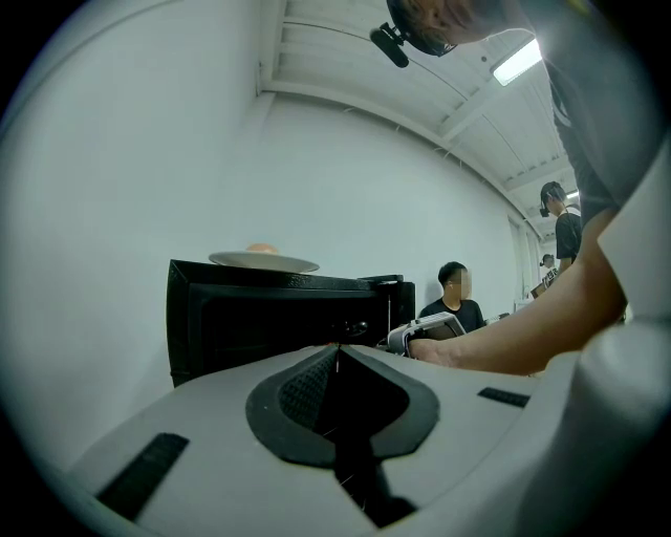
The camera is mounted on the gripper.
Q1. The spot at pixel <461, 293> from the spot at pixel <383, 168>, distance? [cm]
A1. approx. 113.4 cm

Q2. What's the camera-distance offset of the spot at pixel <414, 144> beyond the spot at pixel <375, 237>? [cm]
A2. approx. 24.7 cm

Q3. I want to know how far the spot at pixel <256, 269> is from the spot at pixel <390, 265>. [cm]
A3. approx. 102.8 cm

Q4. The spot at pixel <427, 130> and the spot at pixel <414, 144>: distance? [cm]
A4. approx. 20.0 cm

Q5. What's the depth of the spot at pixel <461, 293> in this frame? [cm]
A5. approx. 91.8 cm

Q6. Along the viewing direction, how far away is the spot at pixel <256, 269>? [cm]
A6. approx. 17.0 cm

